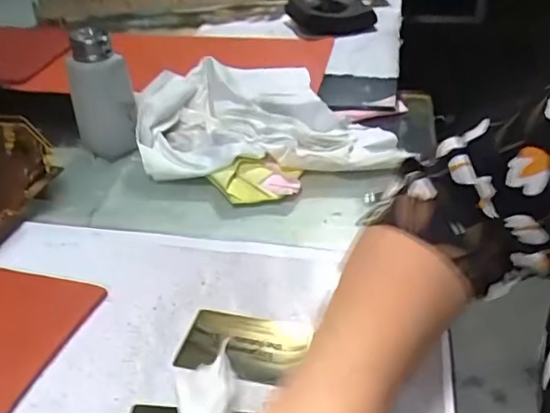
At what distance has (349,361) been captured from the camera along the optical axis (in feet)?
0.862

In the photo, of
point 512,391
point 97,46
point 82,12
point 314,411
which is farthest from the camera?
point 512,391

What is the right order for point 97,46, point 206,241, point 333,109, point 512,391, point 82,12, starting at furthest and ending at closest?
1. point 512,391
2. point 82,12
3. point 333,109
4. point 97,46
5. point 206,241

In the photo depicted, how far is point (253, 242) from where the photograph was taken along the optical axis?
480 mm

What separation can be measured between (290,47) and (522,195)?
645mm

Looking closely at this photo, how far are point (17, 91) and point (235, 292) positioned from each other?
48.8 centimetres

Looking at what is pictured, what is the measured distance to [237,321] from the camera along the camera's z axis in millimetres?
400

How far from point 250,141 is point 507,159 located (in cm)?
33.8

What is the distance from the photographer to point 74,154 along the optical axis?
0.667 meters

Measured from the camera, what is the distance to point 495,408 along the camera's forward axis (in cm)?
124.6

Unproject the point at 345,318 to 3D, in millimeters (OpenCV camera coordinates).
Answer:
(36, 58, 288)

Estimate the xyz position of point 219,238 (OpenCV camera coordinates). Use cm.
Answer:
(-4.8, 2.8, 49.0)

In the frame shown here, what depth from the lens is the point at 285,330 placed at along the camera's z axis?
391 millimetres

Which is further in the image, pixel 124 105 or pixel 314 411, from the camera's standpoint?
pixel 124 105

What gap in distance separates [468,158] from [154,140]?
1.241 ft

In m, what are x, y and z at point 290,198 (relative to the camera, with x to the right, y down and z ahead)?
(0.014, -0.007, 0.532)

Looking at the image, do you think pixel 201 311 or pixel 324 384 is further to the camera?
pixel 201 311

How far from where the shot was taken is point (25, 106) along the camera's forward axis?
76.0 cm

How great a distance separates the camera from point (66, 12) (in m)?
0.969

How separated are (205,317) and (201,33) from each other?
610mm

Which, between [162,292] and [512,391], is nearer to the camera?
[162,292]

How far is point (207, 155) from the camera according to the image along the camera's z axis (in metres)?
0.568

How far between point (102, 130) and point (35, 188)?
104mm
